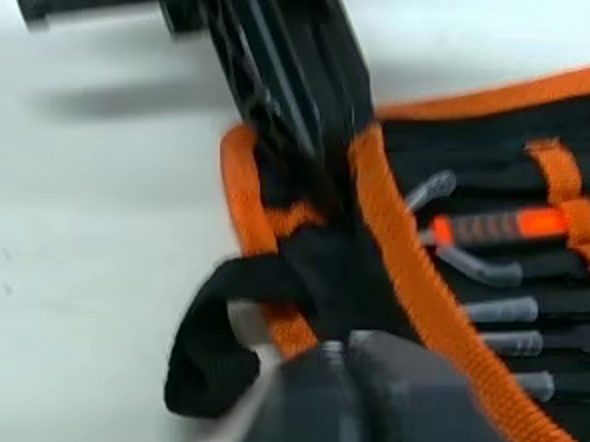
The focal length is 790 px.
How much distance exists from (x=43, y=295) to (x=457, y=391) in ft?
0.43

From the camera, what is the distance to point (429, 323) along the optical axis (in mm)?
175

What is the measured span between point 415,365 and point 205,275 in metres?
0.12

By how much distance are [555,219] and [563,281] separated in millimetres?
20

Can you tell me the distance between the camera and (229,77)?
0.23 m

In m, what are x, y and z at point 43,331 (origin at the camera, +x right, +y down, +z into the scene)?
(-0.058, 0.025, 0.176)

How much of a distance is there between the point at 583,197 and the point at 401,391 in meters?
0.17

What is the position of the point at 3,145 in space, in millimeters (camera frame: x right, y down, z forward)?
(-80, -21, 216)

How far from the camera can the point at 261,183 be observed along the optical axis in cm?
21.5

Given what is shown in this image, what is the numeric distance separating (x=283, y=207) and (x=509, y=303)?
2.51 inches

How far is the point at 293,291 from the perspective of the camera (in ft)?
0.60

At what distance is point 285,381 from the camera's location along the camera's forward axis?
0.262ft

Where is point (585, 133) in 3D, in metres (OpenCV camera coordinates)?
(0.090, -0.027, 0.247)

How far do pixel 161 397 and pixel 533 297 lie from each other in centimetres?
9.9

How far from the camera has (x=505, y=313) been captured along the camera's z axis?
19.6 cm

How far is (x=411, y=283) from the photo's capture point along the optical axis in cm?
18.0

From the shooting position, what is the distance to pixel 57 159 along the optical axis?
0.706 ft

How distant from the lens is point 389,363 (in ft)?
0.27
